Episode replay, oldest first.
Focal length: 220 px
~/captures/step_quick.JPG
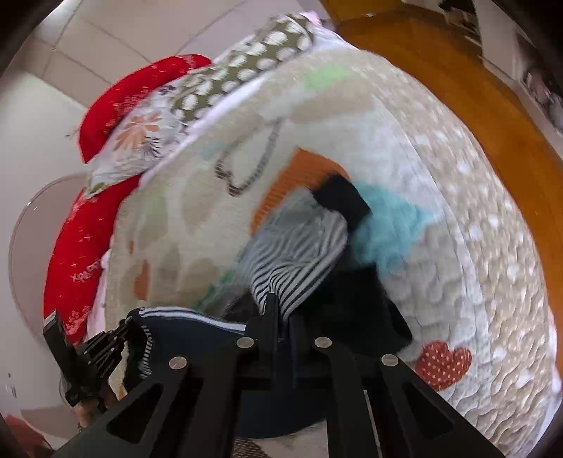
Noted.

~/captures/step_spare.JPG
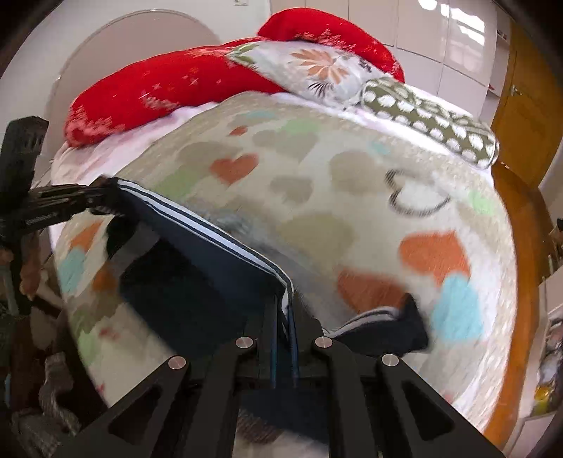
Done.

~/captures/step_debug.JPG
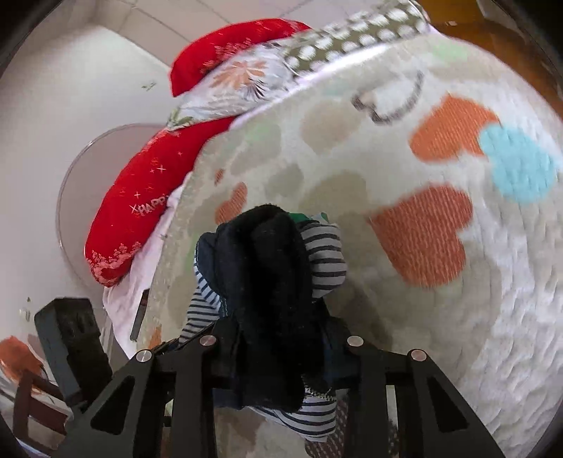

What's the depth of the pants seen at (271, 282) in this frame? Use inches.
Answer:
3.7
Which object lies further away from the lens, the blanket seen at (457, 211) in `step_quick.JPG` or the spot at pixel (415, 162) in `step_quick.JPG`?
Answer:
spot at pixel (415, 162) in `step_quick.JPG`
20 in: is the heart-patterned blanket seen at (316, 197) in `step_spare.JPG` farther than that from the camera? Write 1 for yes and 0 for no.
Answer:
0
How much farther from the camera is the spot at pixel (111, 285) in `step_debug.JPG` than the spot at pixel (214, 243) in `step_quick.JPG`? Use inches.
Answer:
22.2
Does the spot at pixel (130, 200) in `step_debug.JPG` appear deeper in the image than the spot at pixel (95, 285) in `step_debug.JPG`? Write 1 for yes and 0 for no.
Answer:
0
